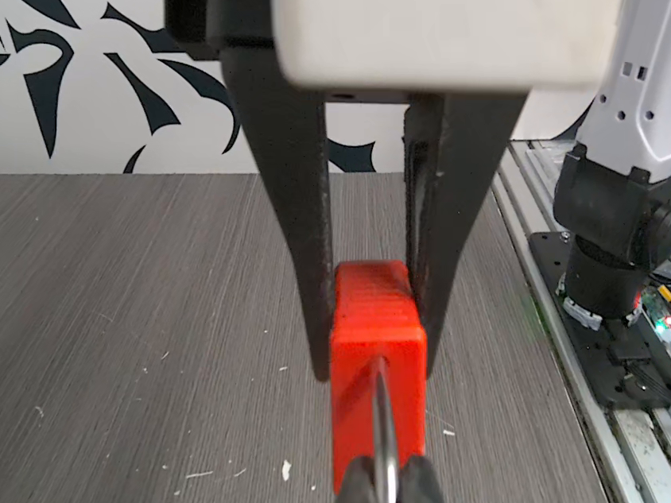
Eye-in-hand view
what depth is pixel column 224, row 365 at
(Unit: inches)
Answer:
17.8 inches
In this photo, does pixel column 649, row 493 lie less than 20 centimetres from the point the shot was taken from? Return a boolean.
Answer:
false
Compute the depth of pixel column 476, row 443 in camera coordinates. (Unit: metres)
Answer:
0.387 metres
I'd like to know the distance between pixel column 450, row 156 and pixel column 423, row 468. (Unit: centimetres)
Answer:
5.9 centimetres
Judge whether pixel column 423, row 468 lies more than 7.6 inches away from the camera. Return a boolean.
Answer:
false
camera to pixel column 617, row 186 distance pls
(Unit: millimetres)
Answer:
370 millimetres
